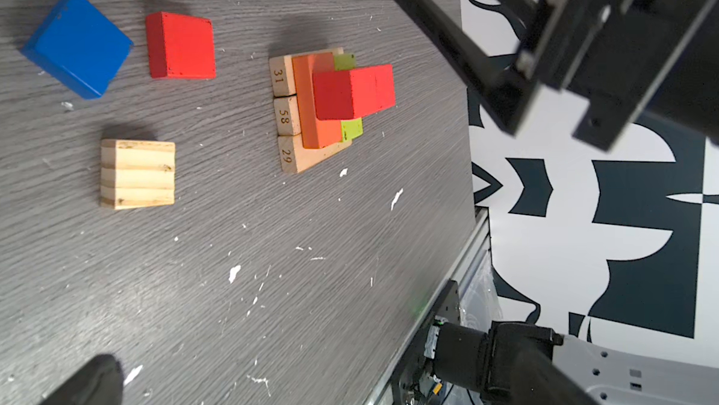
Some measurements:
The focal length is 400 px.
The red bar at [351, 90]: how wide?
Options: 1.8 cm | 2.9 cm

2.9 cm

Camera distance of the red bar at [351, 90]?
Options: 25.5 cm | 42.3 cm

25.5 cm

